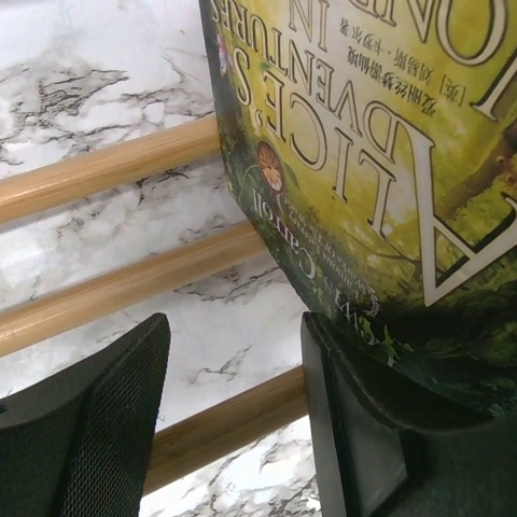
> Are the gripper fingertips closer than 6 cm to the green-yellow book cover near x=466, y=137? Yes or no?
no
